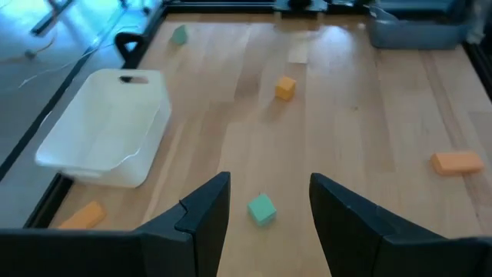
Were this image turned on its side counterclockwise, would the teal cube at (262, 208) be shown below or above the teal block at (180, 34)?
above

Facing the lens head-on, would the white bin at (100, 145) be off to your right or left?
right

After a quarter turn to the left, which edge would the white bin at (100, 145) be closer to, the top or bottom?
bottom

